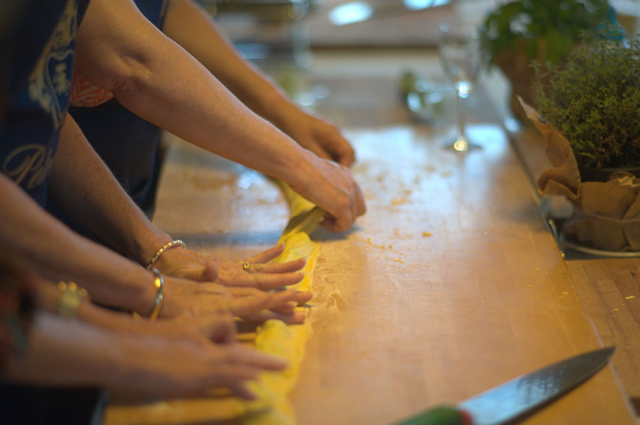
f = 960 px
the wine glass longest dimension (m): 0.2
the wine glass z-depth (m): 1.5
